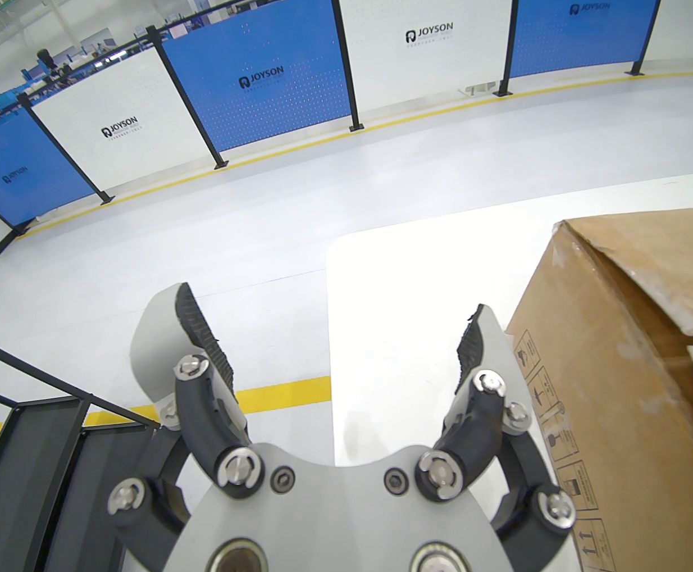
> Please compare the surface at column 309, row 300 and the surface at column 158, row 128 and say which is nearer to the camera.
the surface at column 309, row 300
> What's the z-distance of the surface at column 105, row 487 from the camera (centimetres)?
roughly 85 cm
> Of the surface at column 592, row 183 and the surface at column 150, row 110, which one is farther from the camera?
the surface at column 150, row 110
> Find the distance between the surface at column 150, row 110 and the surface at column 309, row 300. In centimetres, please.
roughly 248 cm
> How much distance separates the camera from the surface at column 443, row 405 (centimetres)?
roughly 28 cm
